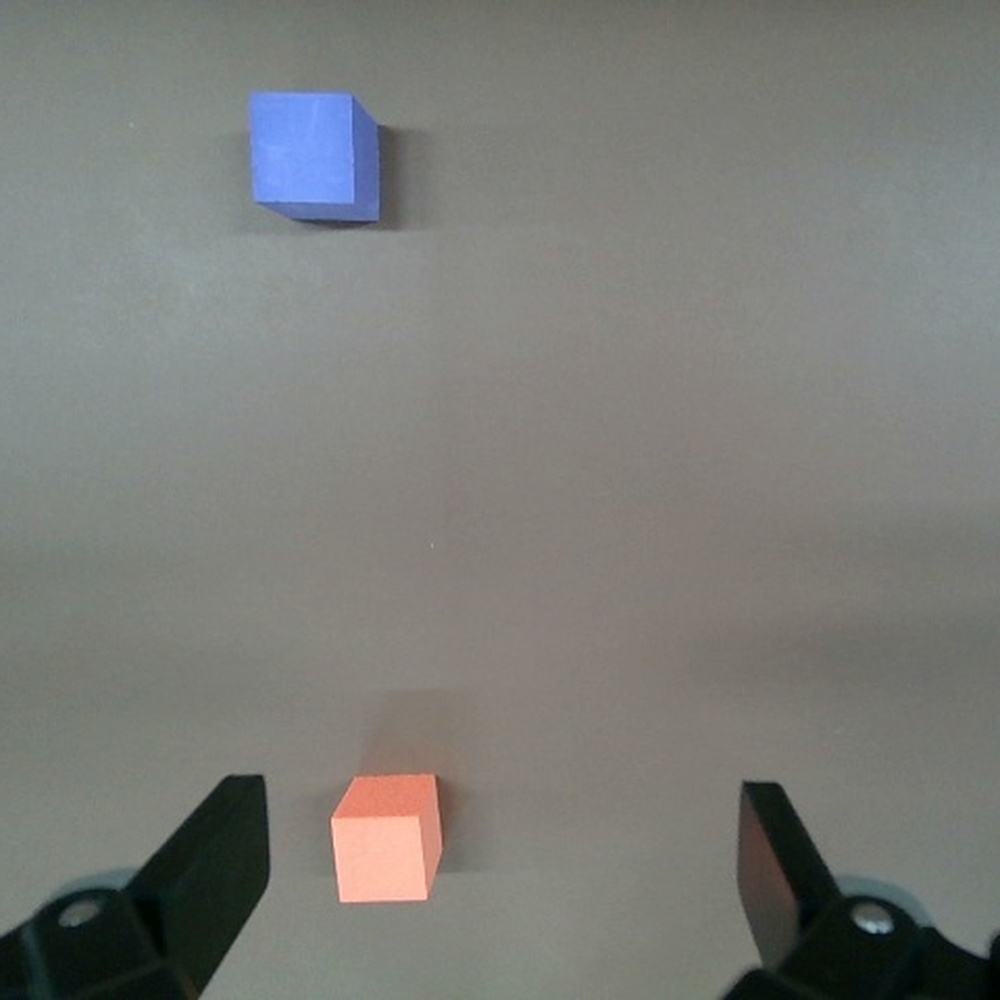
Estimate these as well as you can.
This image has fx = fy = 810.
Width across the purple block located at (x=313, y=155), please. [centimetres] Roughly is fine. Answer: It measures about 8 centimetres.
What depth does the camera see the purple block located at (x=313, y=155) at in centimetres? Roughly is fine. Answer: Approximately 46 centimetres.
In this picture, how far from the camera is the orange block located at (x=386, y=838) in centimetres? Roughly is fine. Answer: The depth is 54 centimetres.
